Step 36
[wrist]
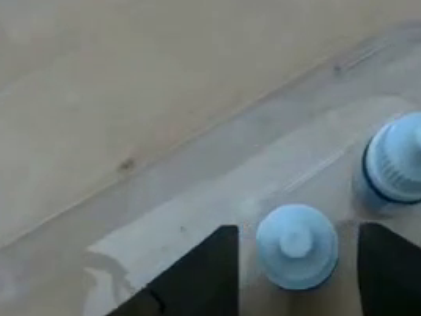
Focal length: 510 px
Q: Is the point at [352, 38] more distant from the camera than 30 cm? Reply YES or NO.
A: NO
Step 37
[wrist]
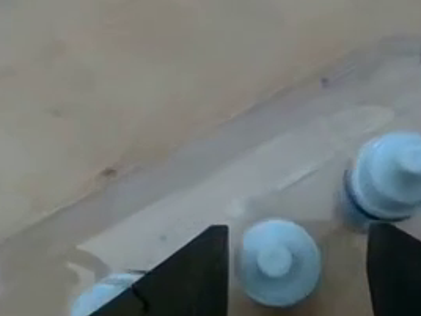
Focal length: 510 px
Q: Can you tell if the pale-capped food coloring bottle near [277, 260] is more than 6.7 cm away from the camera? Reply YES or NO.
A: YES
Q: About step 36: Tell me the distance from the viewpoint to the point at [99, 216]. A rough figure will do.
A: approximately 15 cm
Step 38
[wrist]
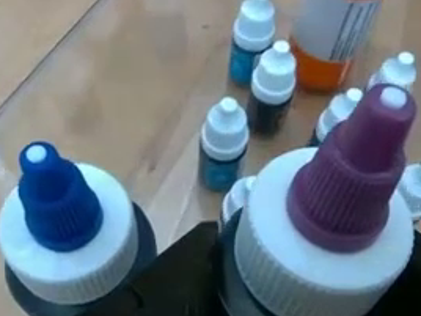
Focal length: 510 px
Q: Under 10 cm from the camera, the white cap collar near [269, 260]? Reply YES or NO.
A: YES
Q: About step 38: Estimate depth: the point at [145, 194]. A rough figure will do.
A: approximately 21 cm
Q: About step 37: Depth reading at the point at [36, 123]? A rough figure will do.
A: approximately 16 cm
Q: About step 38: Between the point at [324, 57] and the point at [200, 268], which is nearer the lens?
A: the point at [200, 268]
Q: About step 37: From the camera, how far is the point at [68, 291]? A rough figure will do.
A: approximately 15 cm
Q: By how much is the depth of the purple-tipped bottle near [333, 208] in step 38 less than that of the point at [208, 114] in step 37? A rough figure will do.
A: 8 cm
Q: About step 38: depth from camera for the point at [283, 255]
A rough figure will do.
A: approximately 8 cm
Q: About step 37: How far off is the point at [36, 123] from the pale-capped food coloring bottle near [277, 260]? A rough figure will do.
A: approximately 9 cm
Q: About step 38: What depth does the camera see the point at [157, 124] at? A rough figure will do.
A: approximately 23 cm
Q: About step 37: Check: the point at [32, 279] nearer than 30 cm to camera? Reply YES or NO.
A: YES
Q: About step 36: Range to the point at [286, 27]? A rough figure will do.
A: approximately 15 cm
